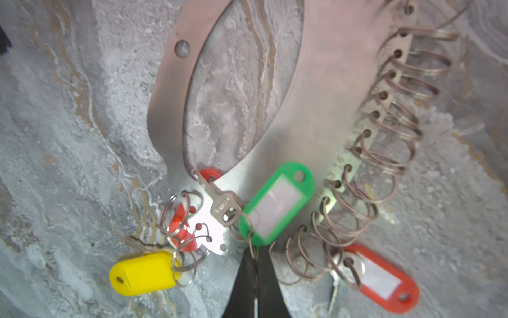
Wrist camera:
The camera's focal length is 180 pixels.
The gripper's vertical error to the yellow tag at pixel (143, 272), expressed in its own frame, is 0.9 inches down.
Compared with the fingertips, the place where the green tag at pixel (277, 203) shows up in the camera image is higher.
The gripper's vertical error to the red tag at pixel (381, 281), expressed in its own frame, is 0.6 inches down.
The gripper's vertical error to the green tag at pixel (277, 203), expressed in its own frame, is 0.9 inches up.
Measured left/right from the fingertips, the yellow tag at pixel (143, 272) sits 2.7 inches left.
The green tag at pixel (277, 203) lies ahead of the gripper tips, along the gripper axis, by 0.5 inches.
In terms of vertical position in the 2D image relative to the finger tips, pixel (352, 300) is further down.
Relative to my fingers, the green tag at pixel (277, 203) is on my right.
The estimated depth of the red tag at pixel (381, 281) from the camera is 3.9 inches.
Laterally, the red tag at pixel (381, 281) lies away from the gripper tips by 2.8 inches right.
